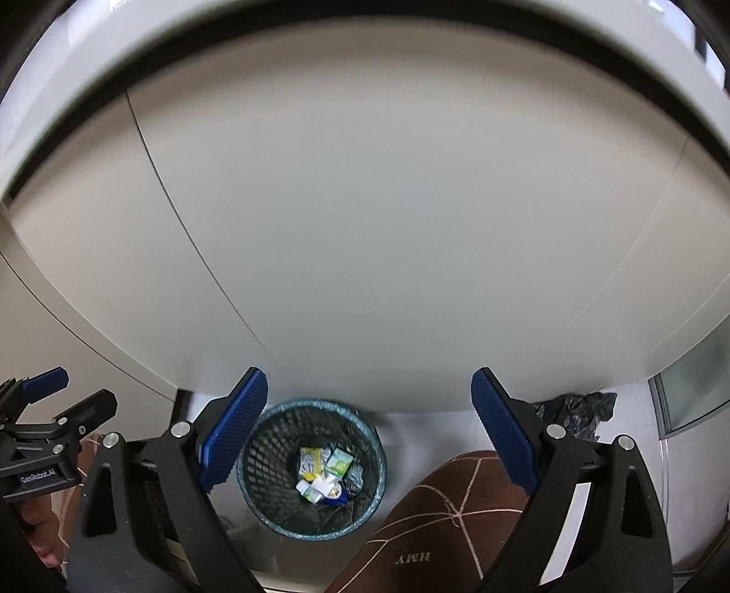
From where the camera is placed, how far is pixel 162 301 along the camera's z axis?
0.894ft

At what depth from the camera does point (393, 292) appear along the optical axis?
0.243 metres

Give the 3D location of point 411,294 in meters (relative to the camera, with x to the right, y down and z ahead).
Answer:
(0.035, -0.002, 0.246)

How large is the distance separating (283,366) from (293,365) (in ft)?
0.059

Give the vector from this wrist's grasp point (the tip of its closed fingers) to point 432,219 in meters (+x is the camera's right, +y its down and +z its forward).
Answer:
(0.039, -0.088, 0.047)

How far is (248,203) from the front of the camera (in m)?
0.168

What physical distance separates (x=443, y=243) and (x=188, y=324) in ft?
1.073

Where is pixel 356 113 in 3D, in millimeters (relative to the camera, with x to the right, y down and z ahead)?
(-8, -93, 121)

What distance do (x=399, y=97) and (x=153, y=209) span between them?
19.4 cm

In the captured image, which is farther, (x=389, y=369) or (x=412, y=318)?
(x=389, y=369)

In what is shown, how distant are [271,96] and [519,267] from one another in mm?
213

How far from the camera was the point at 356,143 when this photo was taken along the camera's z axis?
0.445ft

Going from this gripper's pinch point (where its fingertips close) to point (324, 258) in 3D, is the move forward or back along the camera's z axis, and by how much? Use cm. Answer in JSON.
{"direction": "forward", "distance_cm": 8.3}

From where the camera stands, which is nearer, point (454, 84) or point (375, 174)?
point (454, 84)

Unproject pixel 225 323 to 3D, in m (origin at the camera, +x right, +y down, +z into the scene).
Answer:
(-0.176, 0.032, 0.305)

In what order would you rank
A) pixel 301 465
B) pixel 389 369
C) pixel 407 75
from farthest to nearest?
pixel 301 465 → pixel 389 369 → pixel 407 75

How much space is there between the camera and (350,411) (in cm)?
48.3

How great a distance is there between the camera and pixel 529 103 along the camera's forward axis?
0.338ft

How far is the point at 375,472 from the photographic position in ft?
1.466

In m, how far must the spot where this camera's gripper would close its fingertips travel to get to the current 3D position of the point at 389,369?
0.271

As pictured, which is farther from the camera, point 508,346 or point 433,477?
point 508,346

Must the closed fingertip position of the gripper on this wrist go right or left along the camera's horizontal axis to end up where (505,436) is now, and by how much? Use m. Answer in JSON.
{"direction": "right", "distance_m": 0.045}

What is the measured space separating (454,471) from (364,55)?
1.064 feet

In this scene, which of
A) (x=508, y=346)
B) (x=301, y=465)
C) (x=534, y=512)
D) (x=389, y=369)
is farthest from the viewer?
(x=301, y=465)

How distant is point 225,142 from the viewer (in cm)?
13.0

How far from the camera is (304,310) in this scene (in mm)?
273

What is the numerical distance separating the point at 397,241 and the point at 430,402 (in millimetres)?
451
